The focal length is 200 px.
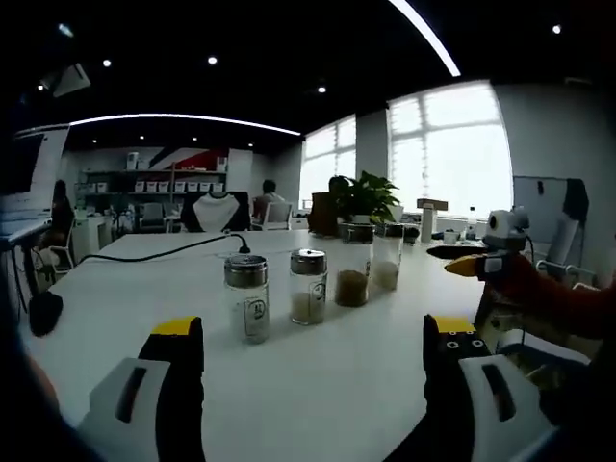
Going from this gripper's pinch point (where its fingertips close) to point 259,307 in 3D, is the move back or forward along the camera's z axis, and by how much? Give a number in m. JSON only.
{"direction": "forward", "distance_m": 0.054}

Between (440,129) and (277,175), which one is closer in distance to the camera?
(440,129)

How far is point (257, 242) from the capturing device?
828 millimetres

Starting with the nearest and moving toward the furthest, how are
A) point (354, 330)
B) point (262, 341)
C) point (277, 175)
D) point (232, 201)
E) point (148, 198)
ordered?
point (262, 341)
point (354, 330)
point (232, 201)
point (148, 198)
point (277, 175)

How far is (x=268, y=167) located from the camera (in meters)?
5.335

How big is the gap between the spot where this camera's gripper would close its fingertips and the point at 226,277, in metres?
0.095

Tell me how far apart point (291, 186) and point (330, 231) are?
12.667 ft

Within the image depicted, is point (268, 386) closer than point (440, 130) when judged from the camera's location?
Yes

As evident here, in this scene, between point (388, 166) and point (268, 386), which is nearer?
point (268, 386)

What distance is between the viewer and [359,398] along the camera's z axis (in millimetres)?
112

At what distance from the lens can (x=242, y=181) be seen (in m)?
4.878

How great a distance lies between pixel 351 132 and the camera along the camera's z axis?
3.230 metres

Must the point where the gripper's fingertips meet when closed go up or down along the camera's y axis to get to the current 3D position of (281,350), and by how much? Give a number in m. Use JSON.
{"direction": "down", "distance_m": 0.069}

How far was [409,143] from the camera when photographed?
2.370 m

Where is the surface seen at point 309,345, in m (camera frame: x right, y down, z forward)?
(-0.006, 0.119, 0.187)

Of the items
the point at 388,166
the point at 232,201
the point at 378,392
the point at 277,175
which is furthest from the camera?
the point at 277,175

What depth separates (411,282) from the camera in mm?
387

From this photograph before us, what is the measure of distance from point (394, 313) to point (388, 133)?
2.928 meters

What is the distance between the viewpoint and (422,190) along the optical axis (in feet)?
7.529

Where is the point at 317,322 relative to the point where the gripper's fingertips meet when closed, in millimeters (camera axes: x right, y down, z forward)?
(5, 63, 107)

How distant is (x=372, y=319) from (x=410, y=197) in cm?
256.3

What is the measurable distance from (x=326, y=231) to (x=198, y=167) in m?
4.508

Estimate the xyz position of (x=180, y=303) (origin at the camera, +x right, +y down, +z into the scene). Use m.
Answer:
(-0.196, 0.106, 0.234)

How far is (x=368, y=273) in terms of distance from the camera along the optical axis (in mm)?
283

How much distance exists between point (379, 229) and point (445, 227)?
2202 millimetres

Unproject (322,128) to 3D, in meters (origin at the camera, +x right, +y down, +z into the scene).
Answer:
(0.165, -2.088, 3.767)

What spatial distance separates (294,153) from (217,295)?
480.0cm
